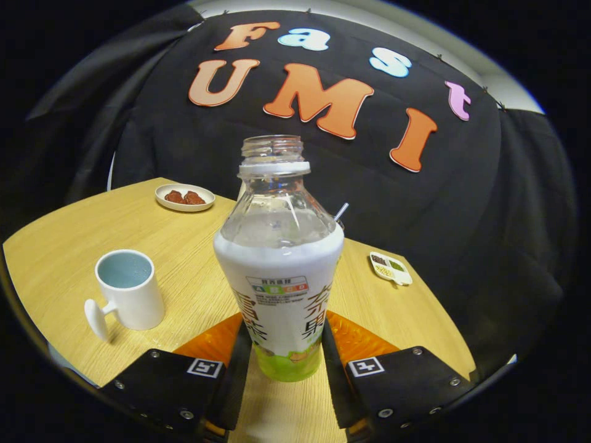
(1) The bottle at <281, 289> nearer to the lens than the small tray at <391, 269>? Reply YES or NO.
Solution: YES
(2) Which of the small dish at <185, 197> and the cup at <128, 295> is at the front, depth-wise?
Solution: The cup is closer to the camera.
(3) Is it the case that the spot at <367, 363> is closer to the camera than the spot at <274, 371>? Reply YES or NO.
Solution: YES
